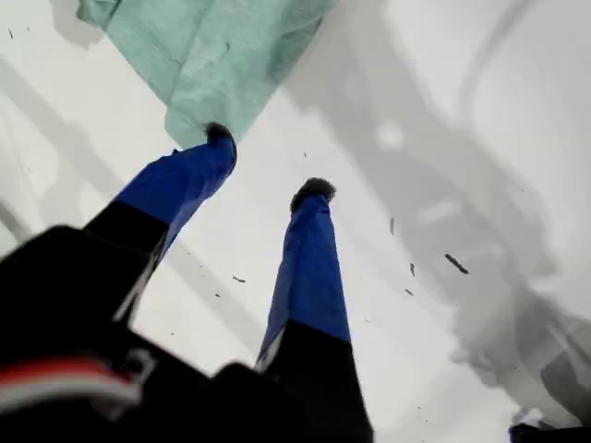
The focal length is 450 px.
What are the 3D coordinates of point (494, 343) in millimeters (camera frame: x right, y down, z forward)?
(112, 68, 254)

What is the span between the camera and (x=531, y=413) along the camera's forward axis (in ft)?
0.867

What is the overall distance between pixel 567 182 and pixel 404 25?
0.099 meters

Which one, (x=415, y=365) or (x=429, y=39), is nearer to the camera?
(x=429, y=39)

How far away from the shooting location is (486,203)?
0.220m

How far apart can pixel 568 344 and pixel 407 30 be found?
0.177 meters

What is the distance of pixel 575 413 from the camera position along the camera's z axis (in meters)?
0.251

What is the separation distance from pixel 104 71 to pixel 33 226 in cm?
19.2

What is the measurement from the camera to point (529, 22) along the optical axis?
179mm

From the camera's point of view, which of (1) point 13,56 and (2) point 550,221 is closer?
(2) point 550,221

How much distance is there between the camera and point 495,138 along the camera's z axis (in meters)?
0.204

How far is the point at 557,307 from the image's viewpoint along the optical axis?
22.9 centimetres

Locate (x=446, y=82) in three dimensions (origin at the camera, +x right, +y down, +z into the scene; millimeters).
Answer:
(68, -62, 202)

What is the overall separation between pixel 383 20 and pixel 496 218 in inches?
4.21

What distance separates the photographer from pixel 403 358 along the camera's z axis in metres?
0.288

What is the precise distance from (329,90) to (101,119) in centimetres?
16.8

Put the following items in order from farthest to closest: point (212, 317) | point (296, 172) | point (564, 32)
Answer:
point (212, 317) > point (296, 172) > point (564, 32)

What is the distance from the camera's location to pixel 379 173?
0.775 ft

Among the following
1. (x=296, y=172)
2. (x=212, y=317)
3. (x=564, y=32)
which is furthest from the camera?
(x=212, y=317)

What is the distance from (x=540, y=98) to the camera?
190mm

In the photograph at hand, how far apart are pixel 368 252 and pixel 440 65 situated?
0.109 metres

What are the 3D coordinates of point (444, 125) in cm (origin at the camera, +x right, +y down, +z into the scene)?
(7.1, -4.5, 21.1)

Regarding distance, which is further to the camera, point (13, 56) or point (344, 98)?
point (13, 56)
